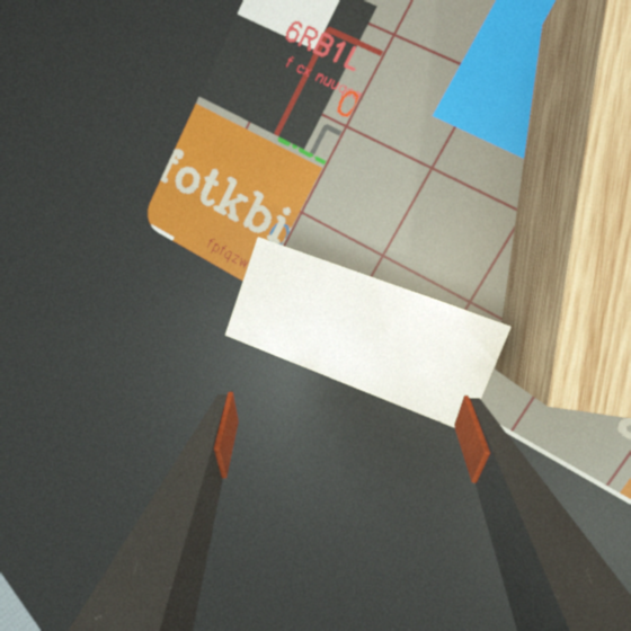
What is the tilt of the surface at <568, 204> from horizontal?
90°
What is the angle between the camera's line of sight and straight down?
11°
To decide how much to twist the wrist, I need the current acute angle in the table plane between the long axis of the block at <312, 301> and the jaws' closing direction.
19°
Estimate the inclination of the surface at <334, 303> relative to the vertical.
90°
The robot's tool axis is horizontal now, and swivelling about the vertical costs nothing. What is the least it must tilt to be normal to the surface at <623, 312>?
90°
